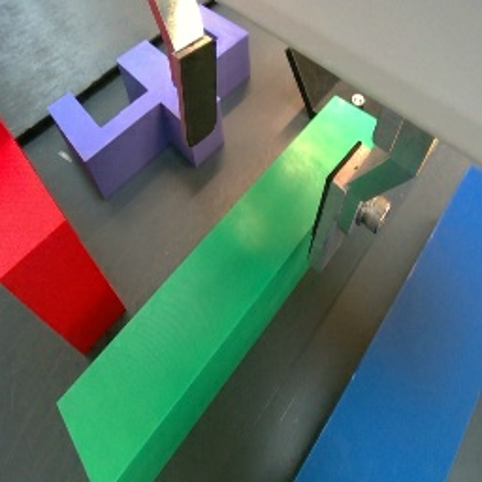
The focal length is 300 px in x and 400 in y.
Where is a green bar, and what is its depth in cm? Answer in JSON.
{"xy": [134, 405], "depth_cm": 11.8}
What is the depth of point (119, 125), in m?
0.208
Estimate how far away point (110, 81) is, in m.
0.286
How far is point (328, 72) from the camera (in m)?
0.242
